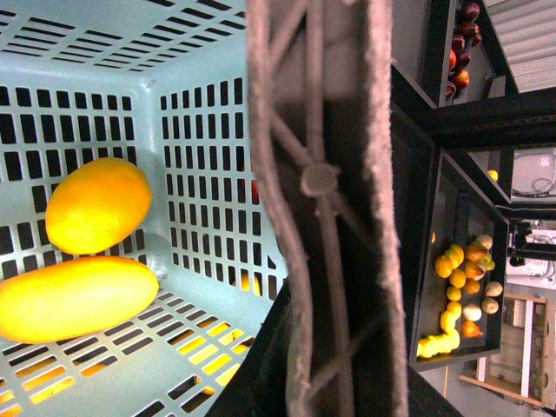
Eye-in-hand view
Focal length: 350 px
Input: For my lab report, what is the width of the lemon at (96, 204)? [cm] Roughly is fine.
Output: 8 centimetres
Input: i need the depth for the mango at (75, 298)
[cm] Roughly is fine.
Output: 25 centimetres
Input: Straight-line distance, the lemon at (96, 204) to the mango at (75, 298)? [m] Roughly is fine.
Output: 0.07 metres
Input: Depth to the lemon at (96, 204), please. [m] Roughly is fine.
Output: 0.25 metres
